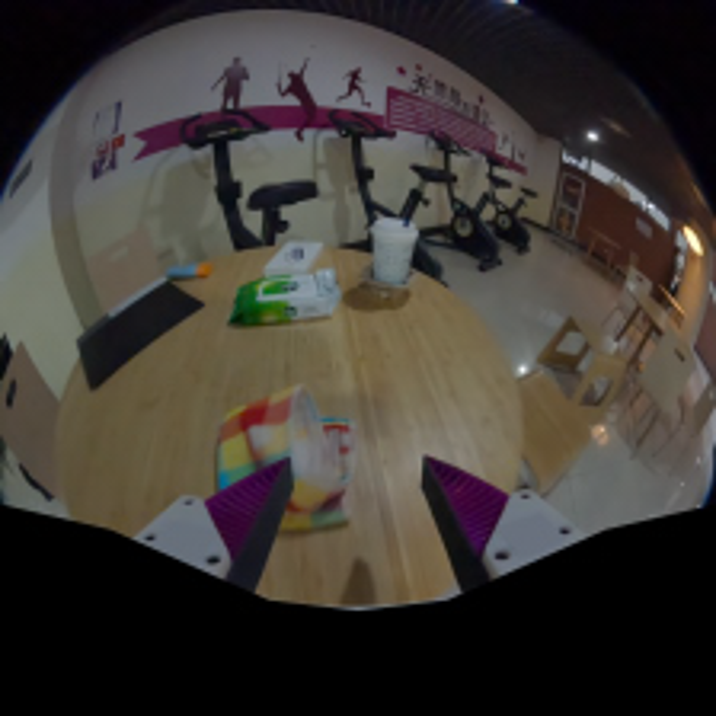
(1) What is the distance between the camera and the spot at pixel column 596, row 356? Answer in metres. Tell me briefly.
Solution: The camera is 1.03 m from the spot at pixel column 596, row 356.
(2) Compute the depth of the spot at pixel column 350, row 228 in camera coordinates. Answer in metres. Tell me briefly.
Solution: 2.54 m from the camera.
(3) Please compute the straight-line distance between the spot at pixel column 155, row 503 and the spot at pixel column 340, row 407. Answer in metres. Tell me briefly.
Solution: ~0.28 m
